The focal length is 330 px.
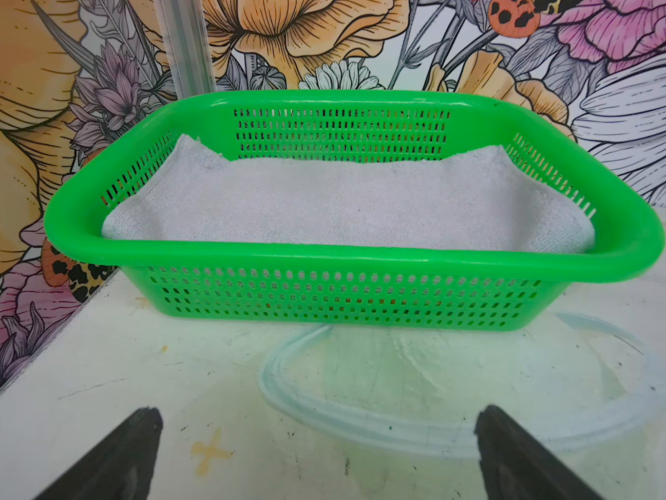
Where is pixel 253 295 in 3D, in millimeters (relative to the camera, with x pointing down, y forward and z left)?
(28, 218, 54)

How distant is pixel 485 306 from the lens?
22.1 cm

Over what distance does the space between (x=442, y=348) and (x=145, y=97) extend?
1.290 feet

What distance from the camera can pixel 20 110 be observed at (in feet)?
0.79

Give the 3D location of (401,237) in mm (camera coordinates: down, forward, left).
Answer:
(-10, 262, -53)

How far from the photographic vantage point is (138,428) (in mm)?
85

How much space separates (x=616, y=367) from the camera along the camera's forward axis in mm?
238

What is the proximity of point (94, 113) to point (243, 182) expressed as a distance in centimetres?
15.5

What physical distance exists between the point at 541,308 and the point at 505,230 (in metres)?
0.06

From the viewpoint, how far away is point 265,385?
0.22 meters

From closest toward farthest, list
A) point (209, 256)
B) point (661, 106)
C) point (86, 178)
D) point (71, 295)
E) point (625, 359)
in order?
point (209, 256)
point (86, 178)
point (625, 359)
point (71, 295)
point (661, 106)

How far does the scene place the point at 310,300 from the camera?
0.726 feet

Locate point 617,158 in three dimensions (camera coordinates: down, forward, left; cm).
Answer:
(-10.1, 39.9, -33.3)

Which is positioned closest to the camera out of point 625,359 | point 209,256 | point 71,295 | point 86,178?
point 209,256

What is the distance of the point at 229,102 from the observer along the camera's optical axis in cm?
36.0

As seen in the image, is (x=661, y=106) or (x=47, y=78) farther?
(x=661, y=106)

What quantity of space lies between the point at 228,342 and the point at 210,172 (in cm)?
16.9

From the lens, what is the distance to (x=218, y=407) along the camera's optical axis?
209 millimetres

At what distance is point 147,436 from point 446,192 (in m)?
0.28

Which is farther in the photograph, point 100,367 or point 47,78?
point 47,78

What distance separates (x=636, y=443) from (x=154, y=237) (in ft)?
1.08

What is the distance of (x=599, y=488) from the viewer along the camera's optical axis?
18.5 centimetres

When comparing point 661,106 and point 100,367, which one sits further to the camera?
point 661,106
